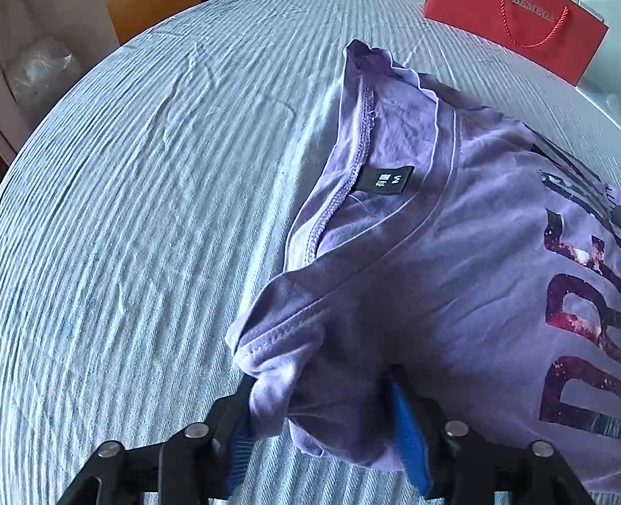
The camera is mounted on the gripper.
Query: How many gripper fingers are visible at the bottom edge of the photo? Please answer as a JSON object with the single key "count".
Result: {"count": 2}
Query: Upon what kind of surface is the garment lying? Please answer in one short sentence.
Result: The garment is lying on a light blue striped cloth surface.
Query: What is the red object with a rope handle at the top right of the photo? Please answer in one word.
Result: Bag
Query: i need the depth for the purple T-shirt seen at <467, 264>
Give it in m. No need to be exact. Just the number.
Result: 0.13
